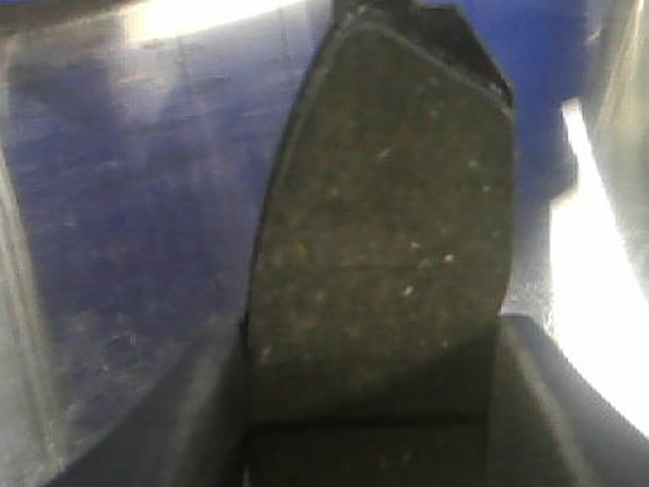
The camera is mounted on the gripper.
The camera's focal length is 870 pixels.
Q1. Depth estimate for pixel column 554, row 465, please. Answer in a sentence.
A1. The distance between the lens and pixel column 554, row 465 is 88 mm.

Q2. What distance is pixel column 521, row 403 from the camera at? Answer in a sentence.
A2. In camera coordinates, pixel column 521, row 403 has a depth of 100 mm.

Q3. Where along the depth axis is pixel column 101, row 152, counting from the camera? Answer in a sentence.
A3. The distance between the lens and pixel column 101, row 152 is 465 mm.

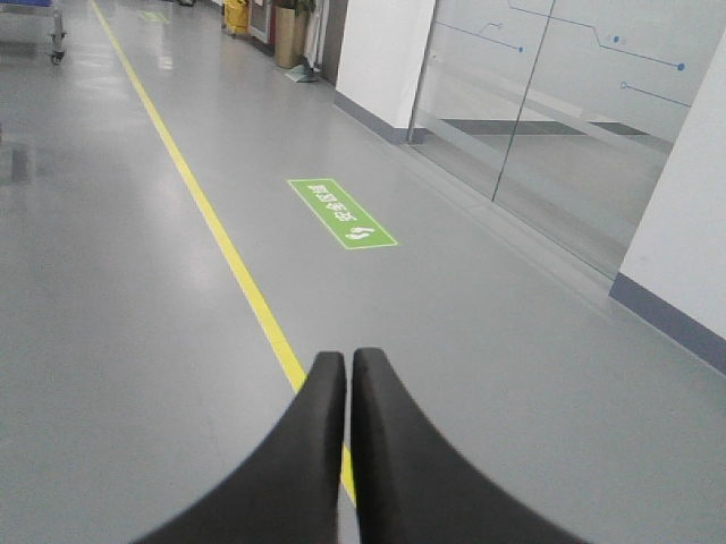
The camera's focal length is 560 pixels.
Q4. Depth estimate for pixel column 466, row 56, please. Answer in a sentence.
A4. The distance between the lens and pixel column 466, row 56 is 3164 mm.

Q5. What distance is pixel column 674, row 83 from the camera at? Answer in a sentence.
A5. In camera coordinates, pixel column 674, row 83 has a depth of 2121 mm.

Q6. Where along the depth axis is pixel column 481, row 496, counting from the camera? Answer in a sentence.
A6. The distance between the lens and pixel column 481, row 496 is 67 mm.

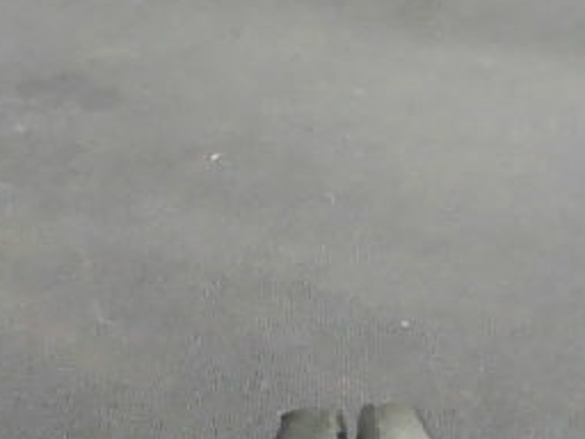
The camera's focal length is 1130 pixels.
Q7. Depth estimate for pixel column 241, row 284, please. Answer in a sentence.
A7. The distance between the lens and pixel column 241, row 284 is 549 mm.

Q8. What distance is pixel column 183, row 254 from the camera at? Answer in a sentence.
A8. In camera coordinates, pixel column 183, row 254 has a depth of 571 mm.

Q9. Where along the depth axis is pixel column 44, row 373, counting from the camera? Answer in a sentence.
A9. The distance between the lens and pixel column 44, row 373 is 495 mm.

